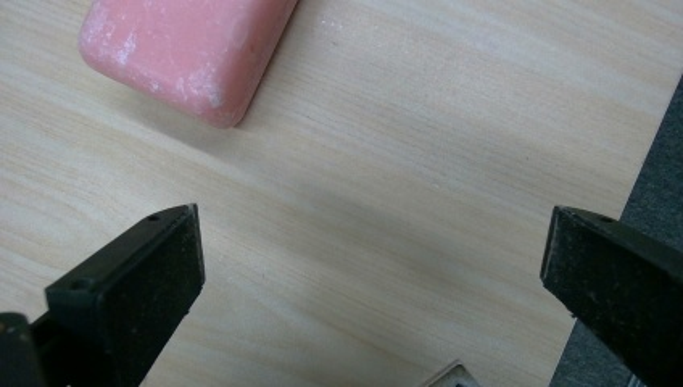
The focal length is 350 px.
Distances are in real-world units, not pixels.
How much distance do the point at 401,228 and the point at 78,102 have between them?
5.41 inches

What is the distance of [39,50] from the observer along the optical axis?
140 millimetres

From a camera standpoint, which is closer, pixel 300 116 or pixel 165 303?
pixel 165 303

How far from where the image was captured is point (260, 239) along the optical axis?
5.30 inches

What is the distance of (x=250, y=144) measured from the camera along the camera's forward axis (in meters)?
0.135

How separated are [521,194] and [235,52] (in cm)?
11.1

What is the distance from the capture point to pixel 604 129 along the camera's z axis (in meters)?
0.129

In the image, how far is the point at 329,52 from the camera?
13.4cm

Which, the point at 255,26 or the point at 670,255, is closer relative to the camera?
the point at 670,255

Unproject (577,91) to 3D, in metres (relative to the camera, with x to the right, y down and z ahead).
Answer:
(0.088, -0.038, 0.130)

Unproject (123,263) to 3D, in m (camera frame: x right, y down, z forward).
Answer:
(-0.039, 0.013, 0.063)

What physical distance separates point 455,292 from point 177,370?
111 millimetres

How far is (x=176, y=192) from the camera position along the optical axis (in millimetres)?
136

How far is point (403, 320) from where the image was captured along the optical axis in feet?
0.432

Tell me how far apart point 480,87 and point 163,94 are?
11.1 centimetres

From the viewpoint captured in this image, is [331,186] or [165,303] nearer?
[165,303]

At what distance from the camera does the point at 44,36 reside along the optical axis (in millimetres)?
140

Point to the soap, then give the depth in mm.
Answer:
(186, 49), 107 mm
